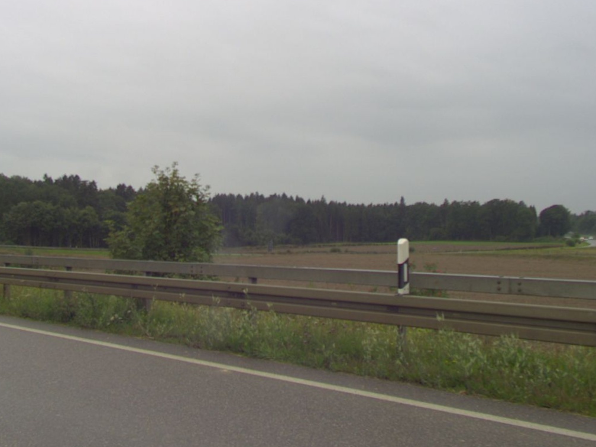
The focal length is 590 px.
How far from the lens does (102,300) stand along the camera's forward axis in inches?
357

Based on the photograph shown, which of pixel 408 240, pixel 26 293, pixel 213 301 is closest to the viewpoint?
pixel 408 240

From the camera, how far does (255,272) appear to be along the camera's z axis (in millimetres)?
7429

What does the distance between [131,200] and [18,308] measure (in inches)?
259

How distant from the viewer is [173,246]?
49.1 ft

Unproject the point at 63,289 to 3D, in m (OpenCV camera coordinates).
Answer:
(-3.80, 1.04, 9.15)

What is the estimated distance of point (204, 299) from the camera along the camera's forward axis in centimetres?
751

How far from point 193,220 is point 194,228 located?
1.96 ft

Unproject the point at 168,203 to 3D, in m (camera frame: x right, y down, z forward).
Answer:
(-3.51, -0.53, 15.62)

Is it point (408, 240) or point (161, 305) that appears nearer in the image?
point (408, 240)

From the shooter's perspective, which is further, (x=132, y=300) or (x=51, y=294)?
(x=51, y=294)

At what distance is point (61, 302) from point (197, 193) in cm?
642

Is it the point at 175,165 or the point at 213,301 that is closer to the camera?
the point at 213,301

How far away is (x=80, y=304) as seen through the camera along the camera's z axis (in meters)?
8.82

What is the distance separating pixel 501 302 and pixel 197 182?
451 inches

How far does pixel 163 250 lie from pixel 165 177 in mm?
1977

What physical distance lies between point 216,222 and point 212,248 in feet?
2.23

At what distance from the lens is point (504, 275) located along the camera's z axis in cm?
582

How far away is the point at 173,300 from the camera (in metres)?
7.80

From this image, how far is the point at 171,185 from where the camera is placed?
15.4 m

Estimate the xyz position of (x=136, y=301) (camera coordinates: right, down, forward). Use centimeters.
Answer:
(-244, 114, 862)

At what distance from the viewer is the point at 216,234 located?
1552 centimetres

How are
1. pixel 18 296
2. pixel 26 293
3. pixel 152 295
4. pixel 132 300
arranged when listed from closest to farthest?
pixel 152 295 < pixel 132 300 < pixel 18 296 < pixel 26 293
